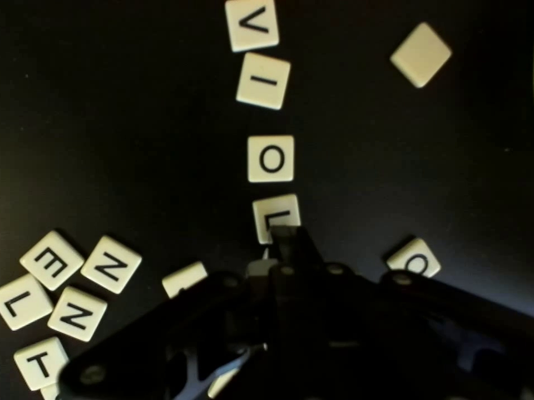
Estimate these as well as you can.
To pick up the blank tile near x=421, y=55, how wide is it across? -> 2.1 cm
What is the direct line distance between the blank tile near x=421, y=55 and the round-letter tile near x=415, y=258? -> 8.6 cm
